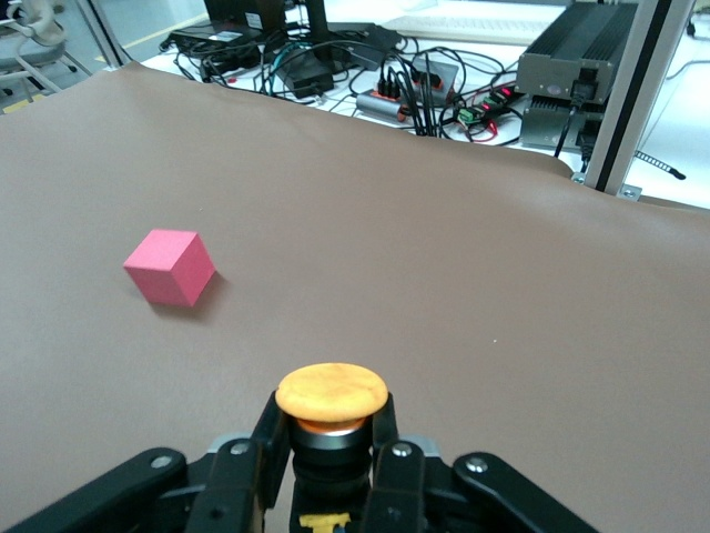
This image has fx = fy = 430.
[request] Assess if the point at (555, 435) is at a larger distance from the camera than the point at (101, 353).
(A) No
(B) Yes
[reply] (A) No
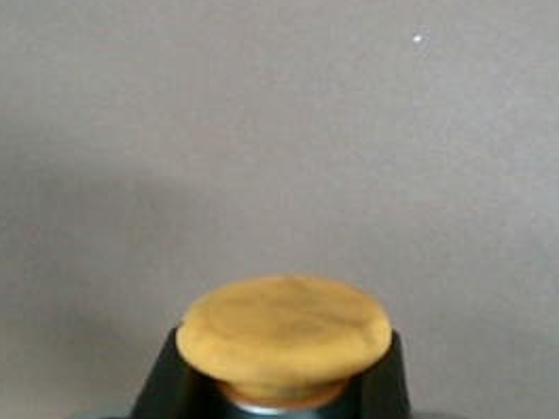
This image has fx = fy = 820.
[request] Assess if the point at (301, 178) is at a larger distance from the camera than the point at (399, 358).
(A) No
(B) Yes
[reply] (B) Yes
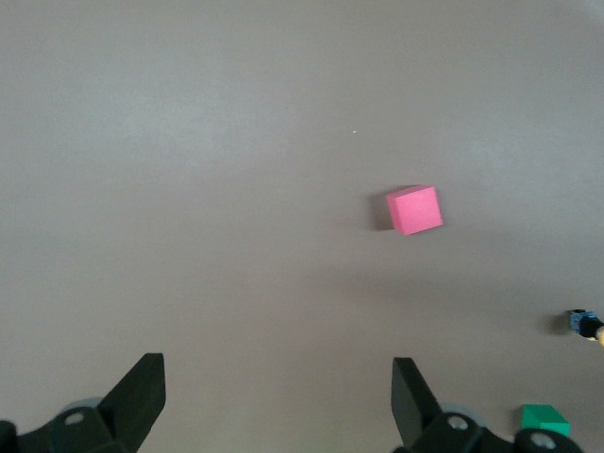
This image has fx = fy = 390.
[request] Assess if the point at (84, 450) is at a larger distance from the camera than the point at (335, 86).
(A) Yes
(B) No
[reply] (B) No
